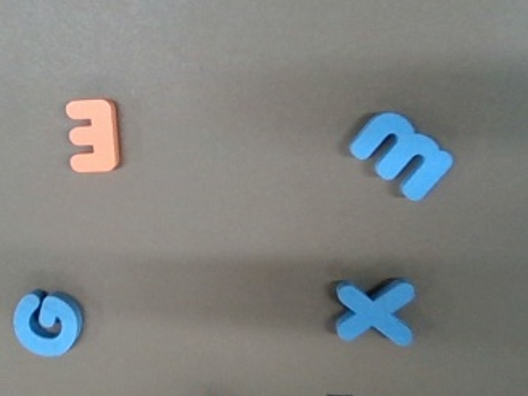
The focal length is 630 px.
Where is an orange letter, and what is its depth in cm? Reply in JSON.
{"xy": [99, 134], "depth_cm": 27.3}
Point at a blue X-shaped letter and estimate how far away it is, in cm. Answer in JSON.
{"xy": [374, 311], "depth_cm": 27.1}
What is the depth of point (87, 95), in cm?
27.8
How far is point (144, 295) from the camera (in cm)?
29.4
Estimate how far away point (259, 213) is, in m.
0.278
